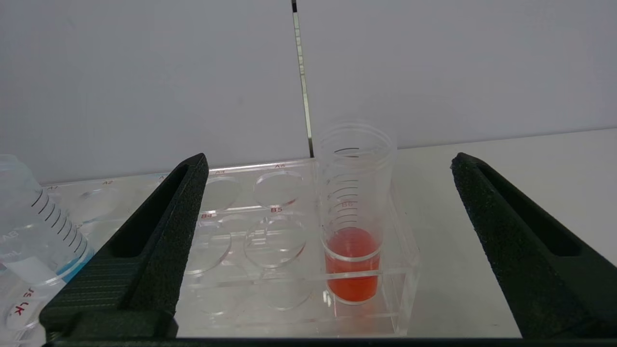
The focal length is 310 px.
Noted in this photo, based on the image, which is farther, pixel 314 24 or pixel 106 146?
pixel 106 146

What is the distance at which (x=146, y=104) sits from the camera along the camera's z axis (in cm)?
28.0

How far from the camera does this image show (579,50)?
256 millimetres

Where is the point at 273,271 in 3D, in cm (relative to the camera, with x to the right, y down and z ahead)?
(-2.3, 7.1, 22.1)

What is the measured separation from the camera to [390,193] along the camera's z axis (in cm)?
28.4

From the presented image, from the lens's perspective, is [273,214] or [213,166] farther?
[213,166]

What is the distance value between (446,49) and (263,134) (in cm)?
17.6

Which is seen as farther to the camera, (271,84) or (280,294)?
(271,84)

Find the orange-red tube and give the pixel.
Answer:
(354, 226)

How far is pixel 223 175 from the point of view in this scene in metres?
0.313

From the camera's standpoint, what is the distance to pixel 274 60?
0.845 ft

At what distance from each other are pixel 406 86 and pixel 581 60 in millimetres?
146

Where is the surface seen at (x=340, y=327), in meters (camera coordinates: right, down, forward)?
(0.022, 0.098, 0.194)

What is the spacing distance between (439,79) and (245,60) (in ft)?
0.552

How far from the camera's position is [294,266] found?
22.3 cm

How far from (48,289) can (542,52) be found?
371mm

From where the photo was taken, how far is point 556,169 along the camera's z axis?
0.929ft

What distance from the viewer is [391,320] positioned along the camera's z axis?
19.4cm
